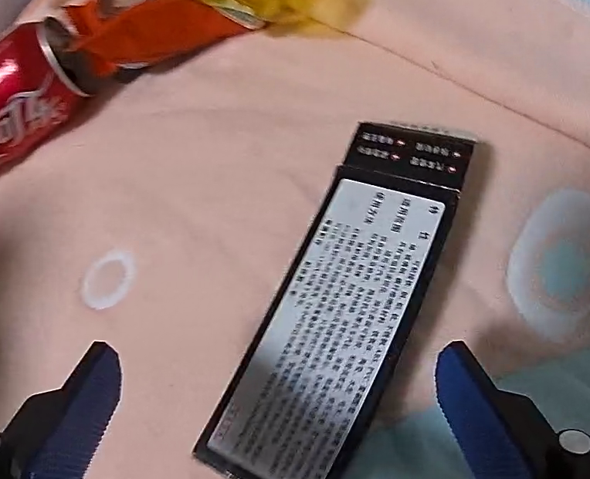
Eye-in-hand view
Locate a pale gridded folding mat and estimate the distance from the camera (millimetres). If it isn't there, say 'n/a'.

n/a

Give the pixel coordinates of a printed label. If it isn't there, say 'n/a'.

(345, 323)

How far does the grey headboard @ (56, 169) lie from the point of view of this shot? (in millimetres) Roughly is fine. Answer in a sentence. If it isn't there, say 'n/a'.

n/a

